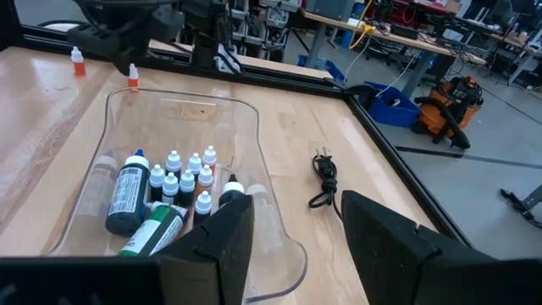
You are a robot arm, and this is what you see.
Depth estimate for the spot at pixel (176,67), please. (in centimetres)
58.3 centimetres
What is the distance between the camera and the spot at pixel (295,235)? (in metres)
0.335 metres
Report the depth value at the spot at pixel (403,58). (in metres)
4.493 metres
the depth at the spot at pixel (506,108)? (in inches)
167.3 inches
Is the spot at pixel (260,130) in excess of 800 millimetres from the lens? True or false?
False
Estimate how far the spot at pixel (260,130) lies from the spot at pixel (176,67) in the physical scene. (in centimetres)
24.6 centimetres
